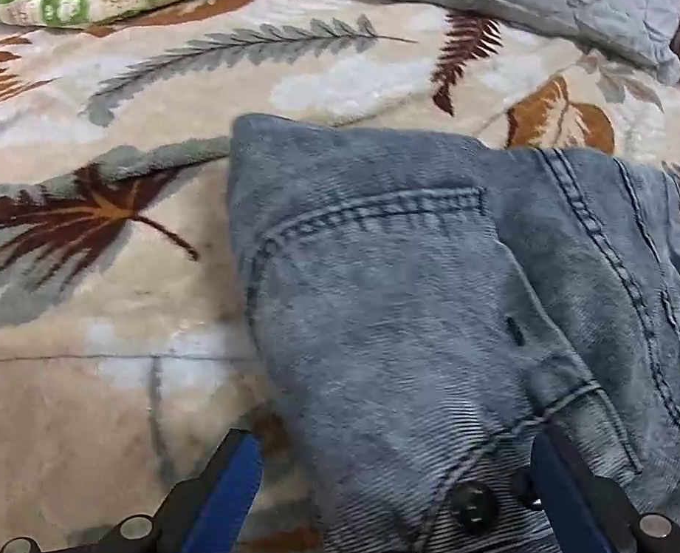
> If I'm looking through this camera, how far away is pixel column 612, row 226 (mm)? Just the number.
163
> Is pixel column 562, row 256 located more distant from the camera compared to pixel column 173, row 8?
No
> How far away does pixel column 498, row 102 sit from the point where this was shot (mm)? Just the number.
305
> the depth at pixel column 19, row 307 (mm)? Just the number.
162
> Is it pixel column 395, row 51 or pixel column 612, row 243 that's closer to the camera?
pixel column 612, row 243
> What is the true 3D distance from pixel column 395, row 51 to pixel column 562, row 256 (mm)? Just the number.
246
